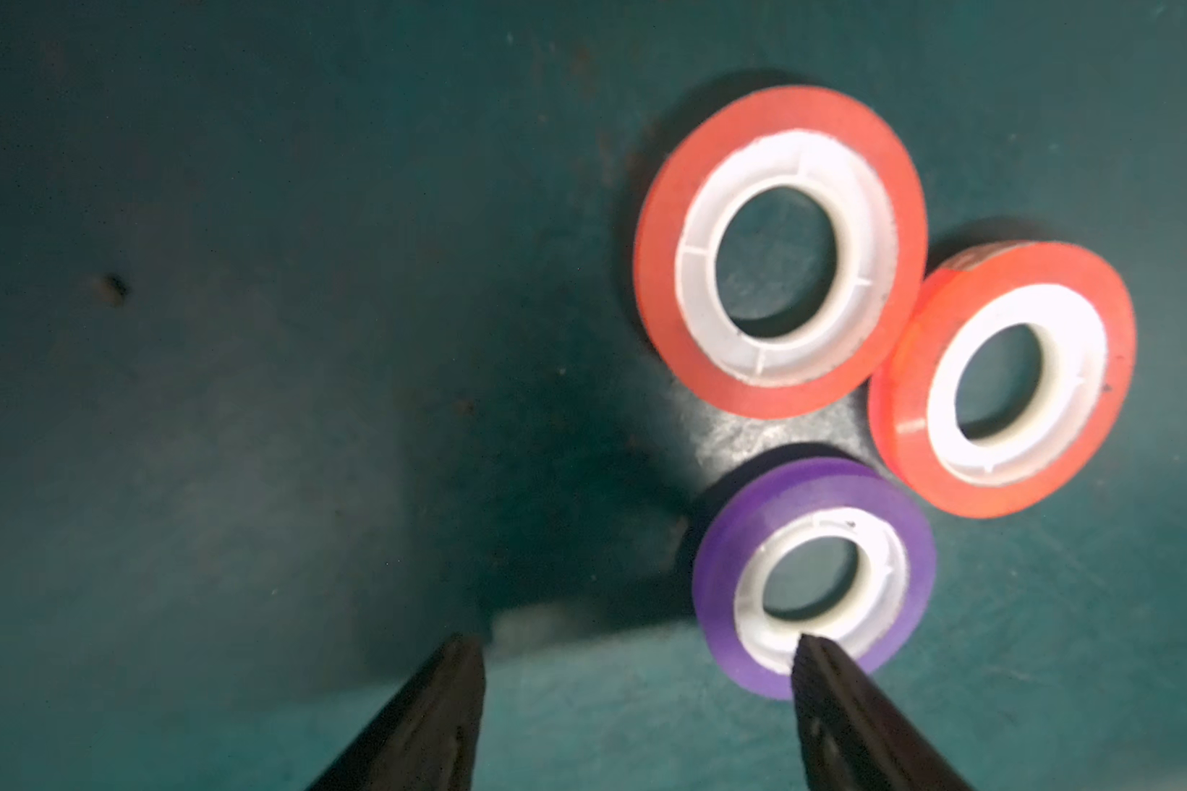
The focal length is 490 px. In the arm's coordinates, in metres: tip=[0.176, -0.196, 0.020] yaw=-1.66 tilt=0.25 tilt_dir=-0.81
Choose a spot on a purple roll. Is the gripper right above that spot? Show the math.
Purple roll: at (726, 555)
Spot straight below the gripper: (633, 628)
Offset right in the image ≈ 0.018 m
Offset up in the image ≈ 0.019 m
Image right, in the arm's axes = (cos(yaw), sin(yaw)) = (cos(-1.66), sin(-1.66)) = (-0.089, -0.996)
Image up, in the arm's axes = (-sin(yaw), cos(yaw)) = (0.996, -0.089)
Move = offset right × image right + offset up × image up = 0.018 × (-0.089, -0.996) + 0.019 × (0.996, -0.089) = (0.017, -0.020) m
New position = tip + move = (0.176, -0.196) + (0.017, -0.020) = (0.193, -0.216) m
Distance to move = √(0.017² + (-0.020)²) = 0.026 m
Lined up (within 0.02 m)? 0.026 ≥ 0.02, so no
